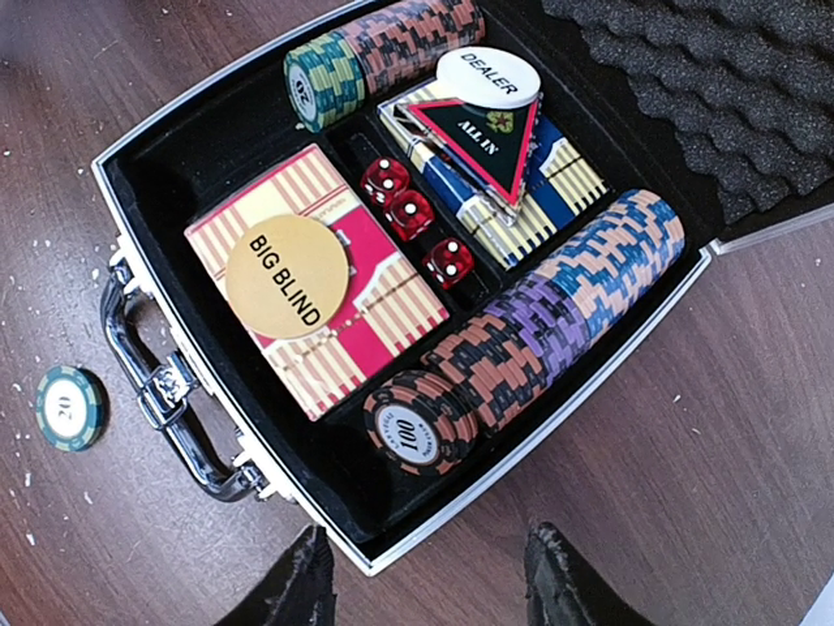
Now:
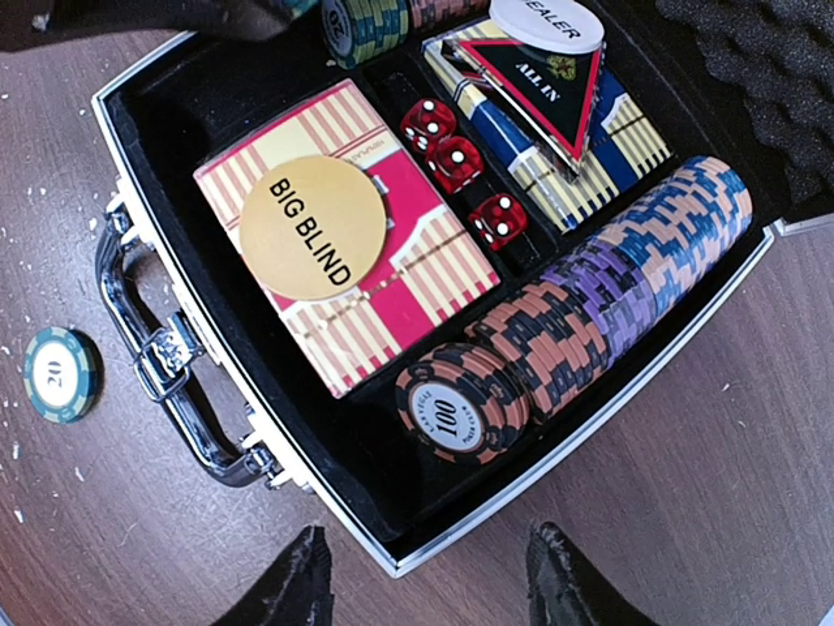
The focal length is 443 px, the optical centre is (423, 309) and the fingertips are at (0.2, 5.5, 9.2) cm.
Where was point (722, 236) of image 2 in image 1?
[653, 262]
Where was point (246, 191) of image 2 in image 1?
[230, 246]
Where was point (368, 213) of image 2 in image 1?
[333, 262]
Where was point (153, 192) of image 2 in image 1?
[151, 249]
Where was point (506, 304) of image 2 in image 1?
[453, 335]
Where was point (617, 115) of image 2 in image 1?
[554, 159]
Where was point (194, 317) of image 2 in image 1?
[190, 355]
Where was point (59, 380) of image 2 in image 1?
[69, 413]
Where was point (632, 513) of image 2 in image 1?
[592, 518]
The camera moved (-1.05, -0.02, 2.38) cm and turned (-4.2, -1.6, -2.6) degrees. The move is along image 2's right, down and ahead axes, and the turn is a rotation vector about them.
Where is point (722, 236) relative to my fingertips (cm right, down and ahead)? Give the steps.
Same point in image 1: (653, 262)
Lens distortion: too large to triangulate
Depth by eye ≈ 13.6 cm
Right of the camera ≈ 11.0 cm
Down from the camera ≈ -2.7 cm
From the fingertips = (right, down, depth) - fingertips = (11.0, -2.7, 13.6) - (0.2, 5.5, 9.2) = (10.8, -8.2, 4.4) cm
Would closing now pinch that exact spot? no
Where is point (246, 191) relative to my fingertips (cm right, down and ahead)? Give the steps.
Same point in image 1: (230, 246)
Lens distortion: too large to triangulate
Depth by eye ≈ 13.4 cm
Right of the camera ≈ -5.8 cm
Down from the camera ≈ -3.9 cm
From the fingertips = (right, down, depth) - fingertips = (-5.8, -3.9, 13.4) - (0.2, 5.5, 9.2) = (-6.0, -9.4, 4.2) cm
Would closing now pinch that exact spot? no
